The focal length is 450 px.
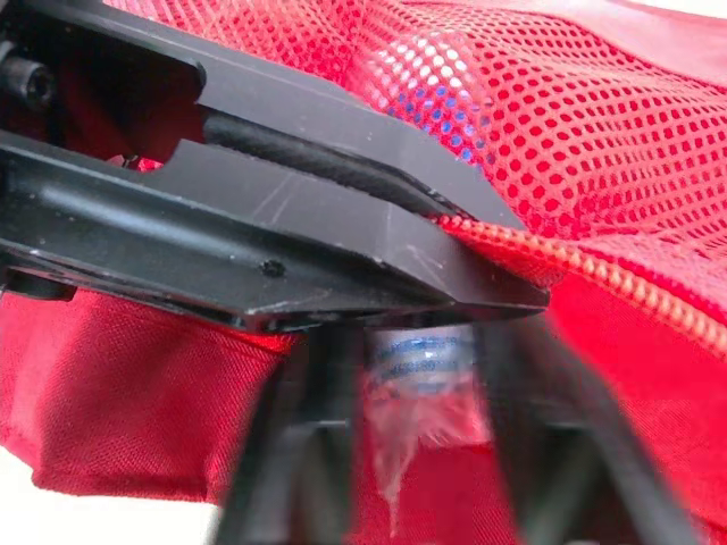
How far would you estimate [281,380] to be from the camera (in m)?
0.069

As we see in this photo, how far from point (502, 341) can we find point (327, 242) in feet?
0.121

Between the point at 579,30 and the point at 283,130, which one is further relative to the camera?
the point at 579,30

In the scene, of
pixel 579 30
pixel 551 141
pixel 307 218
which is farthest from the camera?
pixel 579 30

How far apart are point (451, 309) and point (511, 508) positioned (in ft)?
0.122

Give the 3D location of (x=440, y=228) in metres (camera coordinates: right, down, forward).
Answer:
(0.010, -0.006, 0.060)

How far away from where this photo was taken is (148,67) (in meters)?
0.061

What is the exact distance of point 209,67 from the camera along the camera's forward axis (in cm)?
5.8

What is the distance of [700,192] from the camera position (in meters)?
0.114

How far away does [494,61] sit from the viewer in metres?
0.111

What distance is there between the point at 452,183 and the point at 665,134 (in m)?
0.096

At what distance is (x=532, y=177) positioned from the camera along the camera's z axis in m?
0.095

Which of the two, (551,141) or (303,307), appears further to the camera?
(551,141)

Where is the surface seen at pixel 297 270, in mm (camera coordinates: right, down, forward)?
(-9, 0, 56)

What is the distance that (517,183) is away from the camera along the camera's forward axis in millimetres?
95

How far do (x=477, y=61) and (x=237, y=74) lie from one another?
0.242ft

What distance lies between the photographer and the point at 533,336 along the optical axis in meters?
0.072
